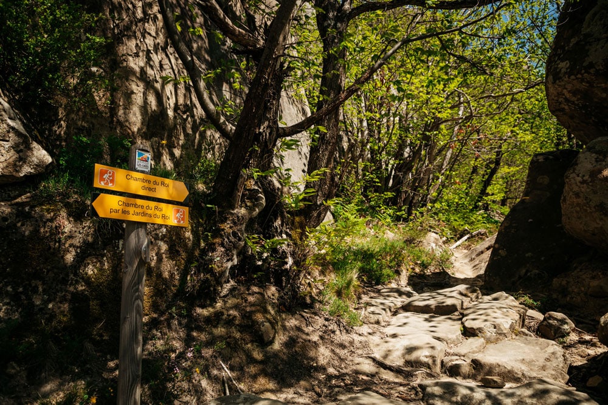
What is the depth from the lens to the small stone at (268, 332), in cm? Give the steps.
Opposite edges: (267, 320), (267, 345)
True span parallel to the image plane ≈ 31.9 cm
Apparent span = 345 − 320 = 25 px
Focal length ≈ 340 px
Depth = focal length × true span / apparent span = 340 × 31.9 / 25 = 433.8 cm
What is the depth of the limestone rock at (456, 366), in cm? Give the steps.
Opposite edges: (442, 366), (473, 370)
True span parallel to the image plane ≈ 42.1 cm
Apparent span = √((473 − 442)² + (370 − 366)²) = 31 px
Depth = focal length × true span / apparent span = 340 × 42.1 / 31 = 461.7 cm
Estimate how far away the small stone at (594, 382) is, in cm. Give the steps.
Opposite edges: (585, 384), (603, 379)
True span parallel to the image plane ≈ 20.7 cm
Apparent span = √((603 − 585)² + (384 − 379)²) = 19 px
Depth = focal length × true span / apparent span = 340 × 20.7 / 19 = 370.4 cm
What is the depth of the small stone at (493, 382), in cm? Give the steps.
Opposite edges: (480, 381), (505, 382)
True span parallel to the image plane ≈ 27.5 cm
Apparent span = √((505 − 480)² + (382 − 381)²) = 25 px
Depth = focal length × true span / apparent span = 340 × 27.5 / 25 = 374.0 cm
